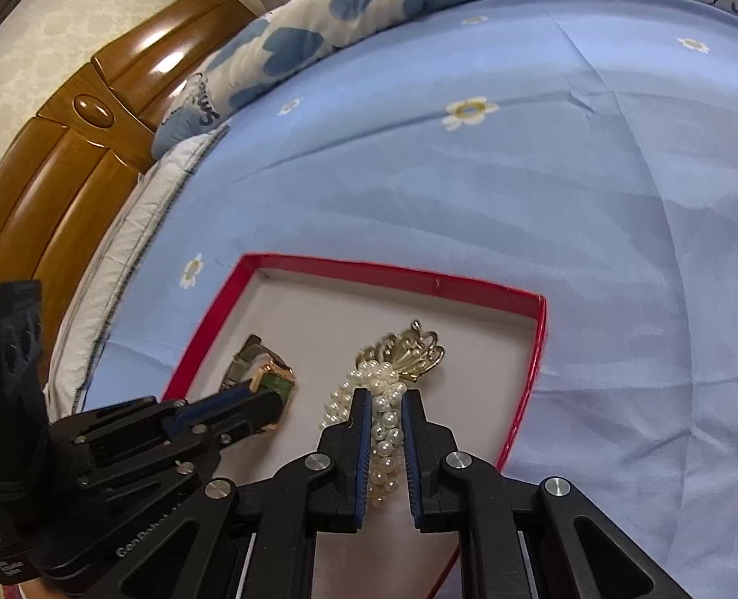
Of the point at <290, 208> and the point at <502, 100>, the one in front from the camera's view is the point at <502, 100>.
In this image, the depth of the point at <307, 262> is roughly 8 in.
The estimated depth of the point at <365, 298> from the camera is 7 in.
